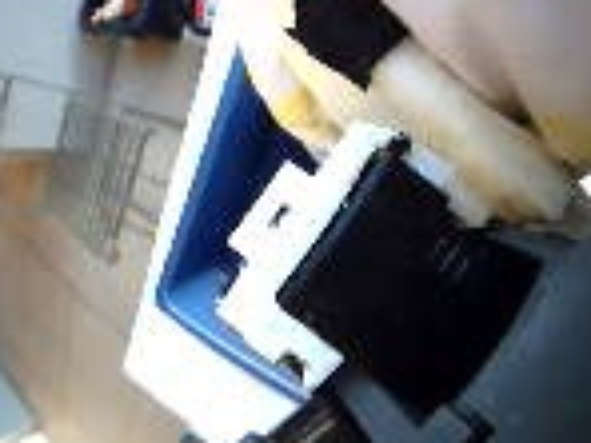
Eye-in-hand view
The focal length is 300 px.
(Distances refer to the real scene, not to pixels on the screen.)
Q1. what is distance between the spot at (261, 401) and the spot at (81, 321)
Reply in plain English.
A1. Estimated: 1.765m.

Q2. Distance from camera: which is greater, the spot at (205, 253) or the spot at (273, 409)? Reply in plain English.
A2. That's the spot at (273, 409).

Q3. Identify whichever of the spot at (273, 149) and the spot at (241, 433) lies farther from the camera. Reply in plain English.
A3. The spot at (241, 433) is further.

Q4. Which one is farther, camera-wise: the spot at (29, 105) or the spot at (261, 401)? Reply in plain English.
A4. Looks like the spot at (29, 105).

